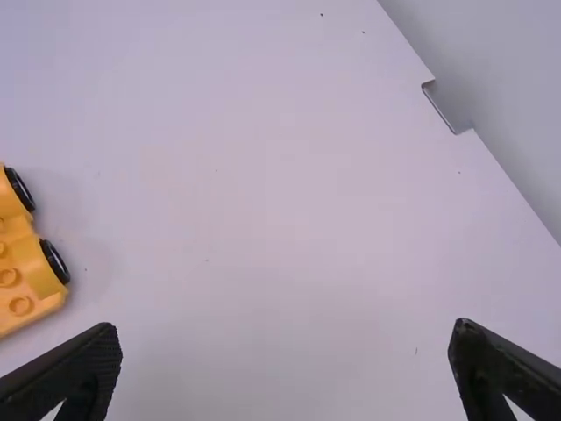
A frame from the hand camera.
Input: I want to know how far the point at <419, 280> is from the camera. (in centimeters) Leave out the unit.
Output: 27.0
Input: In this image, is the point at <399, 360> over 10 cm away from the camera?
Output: yes
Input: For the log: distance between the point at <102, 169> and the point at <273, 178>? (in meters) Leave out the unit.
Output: 0.118
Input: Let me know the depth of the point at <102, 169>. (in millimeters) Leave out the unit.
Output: 226
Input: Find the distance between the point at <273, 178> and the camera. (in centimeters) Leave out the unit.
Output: 26.3
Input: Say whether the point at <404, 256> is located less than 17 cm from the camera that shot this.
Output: no
